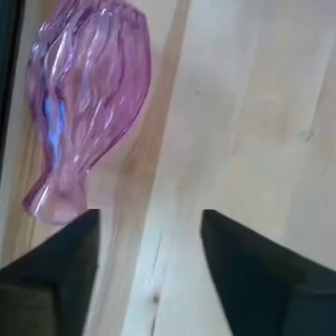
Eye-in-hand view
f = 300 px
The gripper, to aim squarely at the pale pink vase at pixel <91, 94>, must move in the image up.
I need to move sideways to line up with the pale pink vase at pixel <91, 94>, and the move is 2.6 centimetres to the left.
